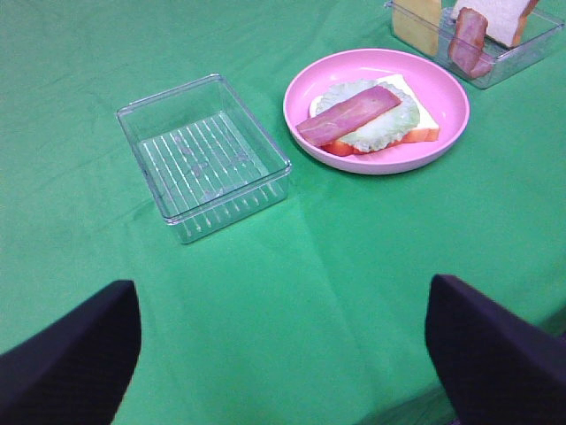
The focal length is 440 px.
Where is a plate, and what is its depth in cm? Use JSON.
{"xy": [437, 88], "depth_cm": 53.8}
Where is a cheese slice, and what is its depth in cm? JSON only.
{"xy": [416, 17], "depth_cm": 58.9}
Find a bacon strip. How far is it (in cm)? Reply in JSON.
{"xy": [340, 119], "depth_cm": 49.3}
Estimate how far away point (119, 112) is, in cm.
50.3
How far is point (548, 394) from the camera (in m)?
0.071
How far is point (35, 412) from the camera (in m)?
0.072
